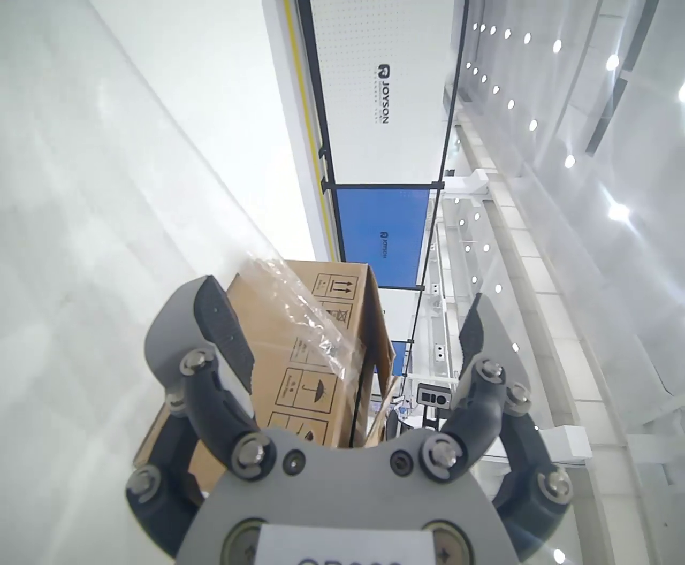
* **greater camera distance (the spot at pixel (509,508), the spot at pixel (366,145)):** The spot at pixel (366,145).
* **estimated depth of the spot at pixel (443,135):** 202.8 centimetres.
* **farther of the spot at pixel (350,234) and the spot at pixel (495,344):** The spot at pixel (350,234).
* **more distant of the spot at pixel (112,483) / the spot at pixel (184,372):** The spot at pixel (112,483).
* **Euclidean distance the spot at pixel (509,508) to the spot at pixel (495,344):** 4.8 centimetres.
